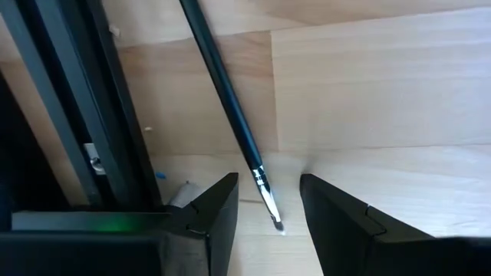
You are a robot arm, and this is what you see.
**Question:** How much left-right adjustment before the fingers are lined up with the thin dark paintbrush seen at column 229, row 107? (Unit: m)
**Answer:** left by 0.017 m

**Question:** Check whether the black frame rail seen at column 84, row 115 lies right of the TCP. (yes/no)
**Answer:** no

**Question:** gripper cam: up or down to line up with the black frame rail seen at column 84, row 115?
**Answer:** up

**Question:** From the camera, how far is the thin dark paintbrush seen at column 229, row 107? (Unit: m)
**Answer:** approximately 0.091 m

